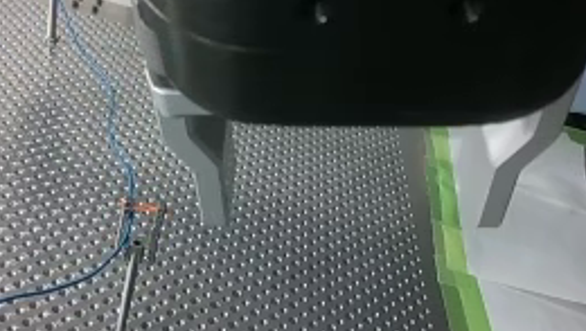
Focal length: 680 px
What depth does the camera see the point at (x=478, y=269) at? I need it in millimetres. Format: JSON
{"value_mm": 824}
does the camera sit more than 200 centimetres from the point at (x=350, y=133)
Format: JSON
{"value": false}
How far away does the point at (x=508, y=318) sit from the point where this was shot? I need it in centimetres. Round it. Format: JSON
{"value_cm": 77}
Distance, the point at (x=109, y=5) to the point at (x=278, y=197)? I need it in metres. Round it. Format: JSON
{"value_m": 0.48}
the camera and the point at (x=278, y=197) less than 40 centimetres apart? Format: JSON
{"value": false}
